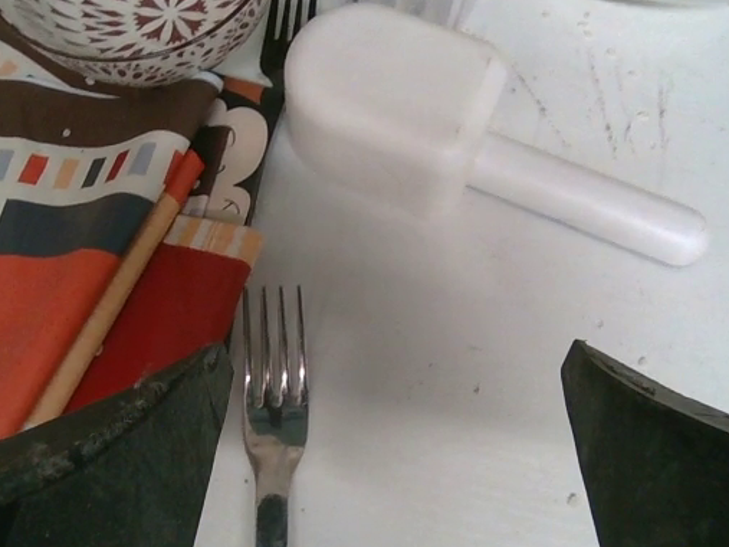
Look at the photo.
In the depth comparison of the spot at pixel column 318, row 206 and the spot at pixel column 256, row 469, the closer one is the spot at pixel column 256, row 469.
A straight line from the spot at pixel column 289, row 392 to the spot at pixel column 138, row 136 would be 11.5cm long.
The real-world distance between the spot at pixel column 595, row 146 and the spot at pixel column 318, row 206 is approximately 12.8cm.
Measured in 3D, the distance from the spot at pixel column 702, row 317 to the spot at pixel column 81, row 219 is 24.4cm.
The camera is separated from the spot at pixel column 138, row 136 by 22.0cm.
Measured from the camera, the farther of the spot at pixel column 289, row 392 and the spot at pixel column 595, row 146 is the spot at pixel column 595, row 146.
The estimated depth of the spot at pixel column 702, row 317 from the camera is 22.6cm.
